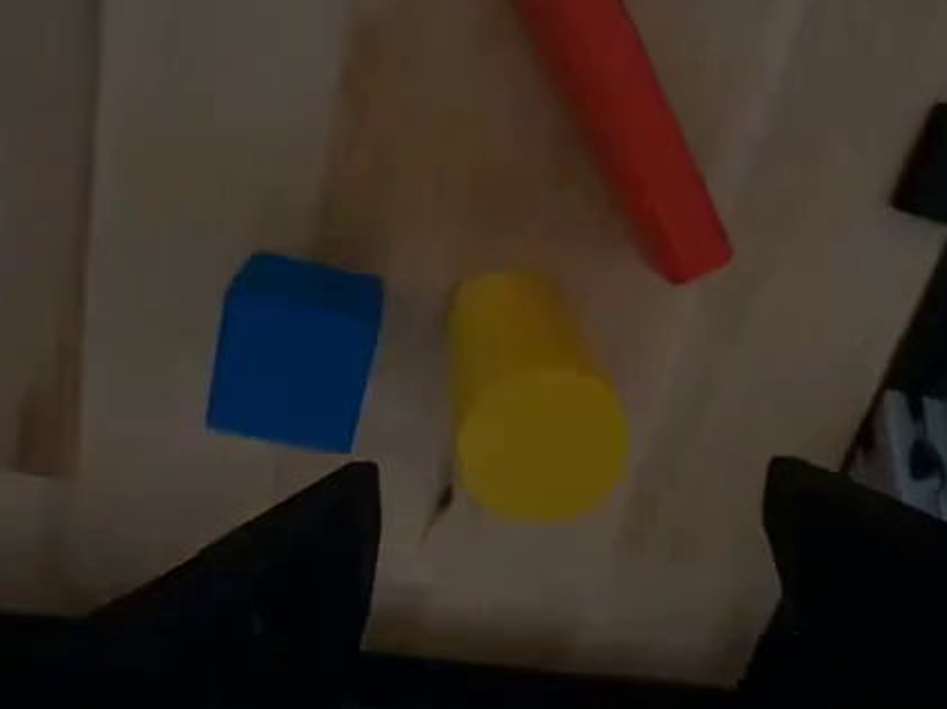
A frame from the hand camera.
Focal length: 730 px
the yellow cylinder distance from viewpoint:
117 millimetres.
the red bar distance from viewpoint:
128 millimetres.
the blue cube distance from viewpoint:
136 millimetres.
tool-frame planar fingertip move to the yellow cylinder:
Left 5 millimetres, up 3 millimetres.
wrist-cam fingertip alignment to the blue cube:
Left 49 millimetres, up 18 millimetres.
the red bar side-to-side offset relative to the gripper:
Right 8 millimetres.
